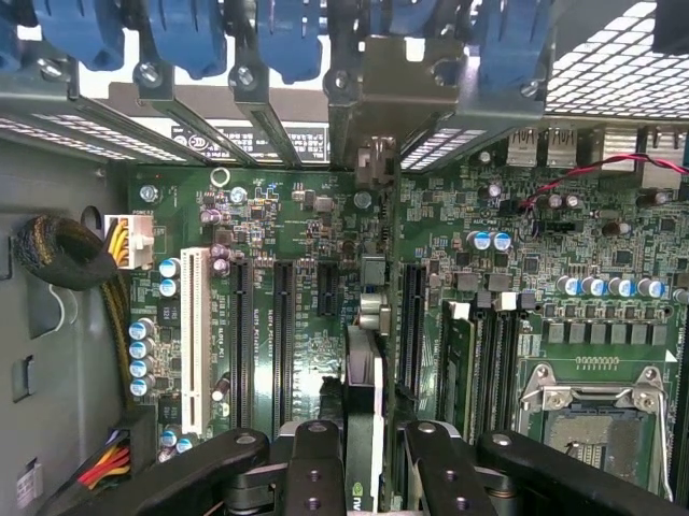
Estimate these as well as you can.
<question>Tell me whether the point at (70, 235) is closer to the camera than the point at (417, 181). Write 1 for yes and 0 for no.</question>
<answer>1</answer>
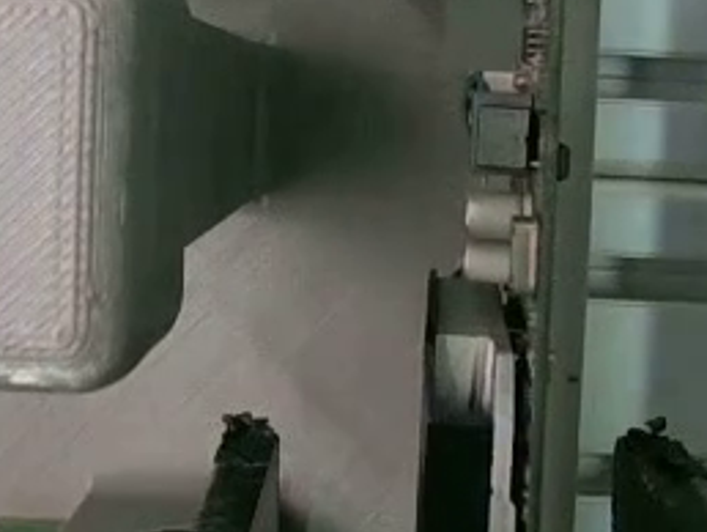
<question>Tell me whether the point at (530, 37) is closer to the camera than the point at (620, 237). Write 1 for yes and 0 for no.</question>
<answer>1</answer>
